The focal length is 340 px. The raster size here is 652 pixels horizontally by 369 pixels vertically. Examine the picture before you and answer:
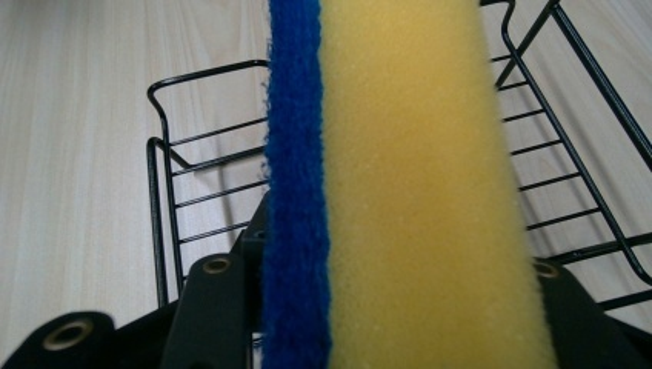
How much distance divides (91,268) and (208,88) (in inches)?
5.23

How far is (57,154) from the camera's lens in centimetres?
22.2

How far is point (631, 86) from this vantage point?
202mm

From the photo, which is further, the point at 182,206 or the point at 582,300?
the point at 182,206

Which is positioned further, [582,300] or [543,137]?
[543,137]

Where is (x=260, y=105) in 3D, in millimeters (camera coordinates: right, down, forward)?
(-43, -52, 221)

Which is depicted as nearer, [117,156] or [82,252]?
[82,252]

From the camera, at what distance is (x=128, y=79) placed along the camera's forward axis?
0.784 feet

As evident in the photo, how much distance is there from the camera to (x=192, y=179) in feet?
0.68

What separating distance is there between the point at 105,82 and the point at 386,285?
0.864 feet

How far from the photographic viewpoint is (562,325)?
0.06m

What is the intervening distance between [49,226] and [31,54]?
0.15 meters

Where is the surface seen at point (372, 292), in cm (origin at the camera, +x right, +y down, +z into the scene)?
(0.9, 2.0, 6.1)

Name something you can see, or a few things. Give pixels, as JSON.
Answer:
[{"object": "sponge", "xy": [400, 185]}]

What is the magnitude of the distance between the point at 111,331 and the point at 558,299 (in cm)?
8.8

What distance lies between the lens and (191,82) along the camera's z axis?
23.2cm

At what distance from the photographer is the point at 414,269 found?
0.203ft

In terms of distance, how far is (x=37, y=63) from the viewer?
9.91 inches
